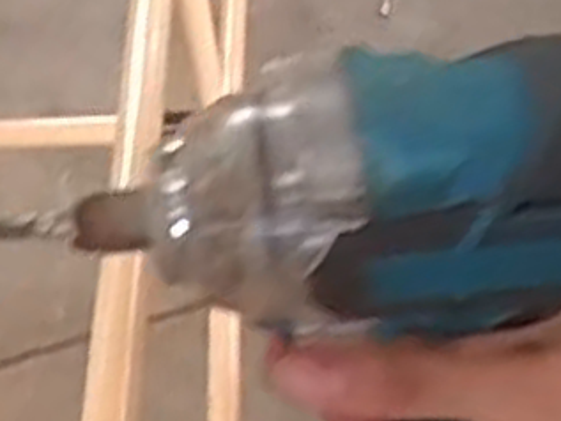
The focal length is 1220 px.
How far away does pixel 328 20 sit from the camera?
165.3 centimetres

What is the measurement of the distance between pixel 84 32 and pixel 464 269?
1.378 meters

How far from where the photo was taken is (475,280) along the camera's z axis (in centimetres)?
27.8

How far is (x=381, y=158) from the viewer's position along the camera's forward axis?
10.60 inches

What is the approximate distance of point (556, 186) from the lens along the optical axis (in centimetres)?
26.6

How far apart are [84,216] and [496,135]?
0.100 metres

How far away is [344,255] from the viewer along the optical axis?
27.3 centimetres

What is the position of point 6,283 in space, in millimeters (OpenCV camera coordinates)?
(-286, 79, 1321)

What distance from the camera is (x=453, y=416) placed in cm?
30.5

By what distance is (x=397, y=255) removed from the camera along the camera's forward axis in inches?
10.73

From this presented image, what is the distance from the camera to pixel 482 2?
63.49 inches

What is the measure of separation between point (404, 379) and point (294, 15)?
1.422 m

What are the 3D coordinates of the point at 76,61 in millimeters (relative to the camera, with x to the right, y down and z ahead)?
(-254, -186, 1606)

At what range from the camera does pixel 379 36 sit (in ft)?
5.333

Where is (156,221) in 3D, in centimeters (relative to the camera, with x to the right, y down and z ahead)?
(-2.8, 0.3, 29.0)
